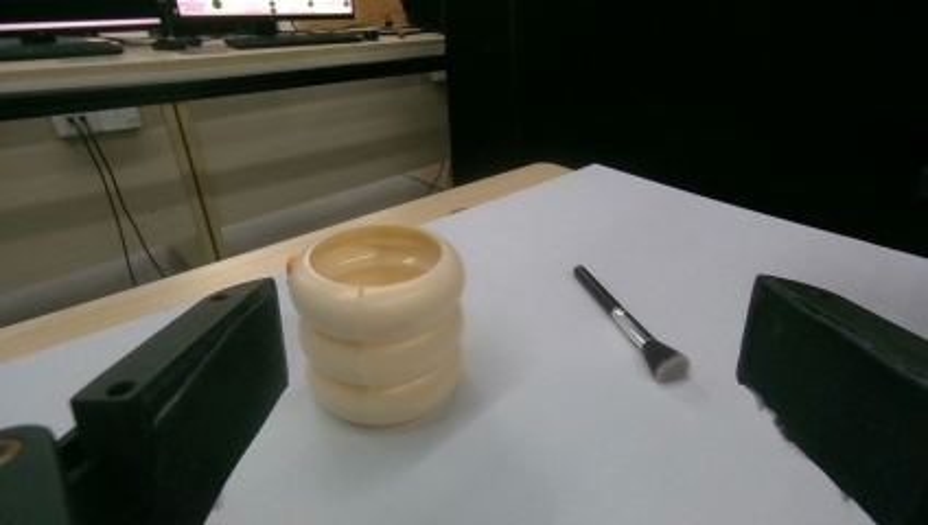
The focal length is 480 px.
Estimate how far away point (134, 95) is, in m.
0.883
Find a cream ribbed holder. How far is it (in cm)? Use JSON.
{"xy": [353, 313], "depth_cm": 24.7}
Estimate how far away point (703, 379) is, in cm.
33.3
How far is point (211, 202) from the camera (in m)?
1.425
